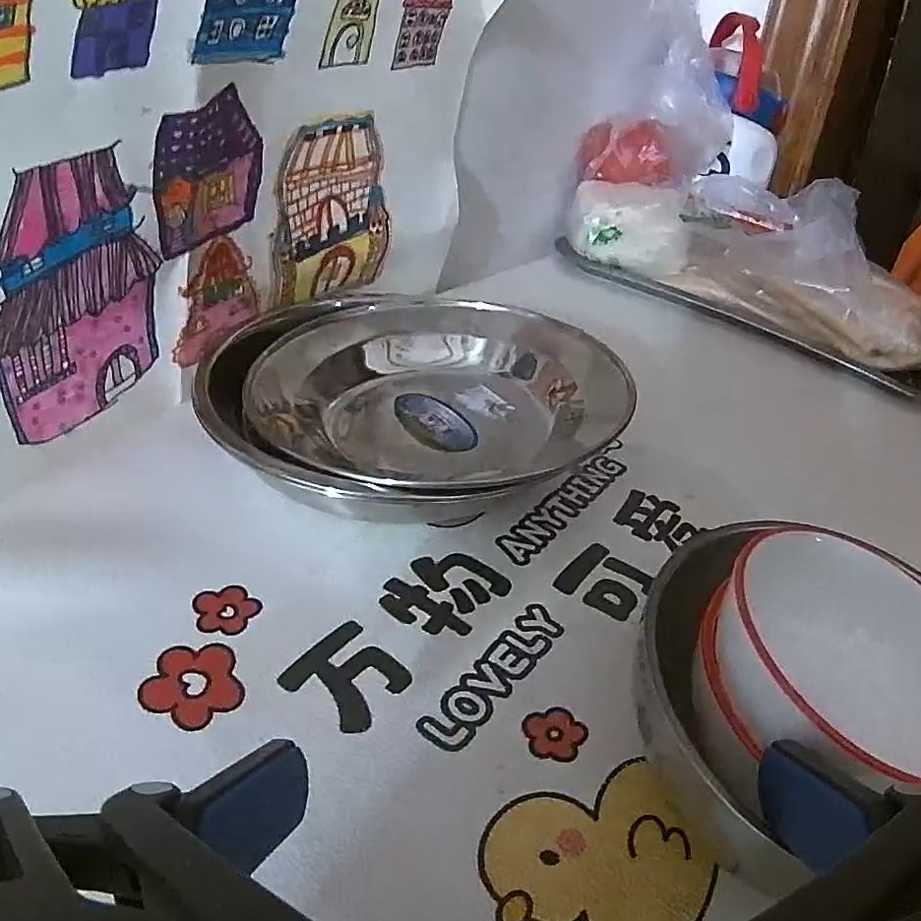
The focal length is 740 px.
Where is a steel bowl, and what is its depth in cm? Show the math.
Pixel: (402, 392)
Opposite edges: (245, 386), (635, 404)
Size in the image = √((635 - 245)² + (404 - 386)²) = 390 px
Actual size ≈ 15.6 cm
Depth = focal length × actual size / size in the image = 740 × 15.6 / 390 = 29.6 cm
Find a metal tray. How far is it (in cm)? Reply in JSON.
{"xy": [916, 383], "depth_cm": 45.7}
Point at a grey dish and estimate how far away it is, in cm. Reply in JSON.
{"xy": [221, 374], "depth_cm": 27.2}
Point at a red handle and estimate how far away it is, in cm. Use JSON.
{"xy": [735, 24], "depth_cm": 47.8}
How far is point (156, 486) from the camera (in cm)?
25.5
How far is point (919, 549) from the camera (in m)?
0.324
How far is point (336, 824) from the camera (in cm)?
17.7
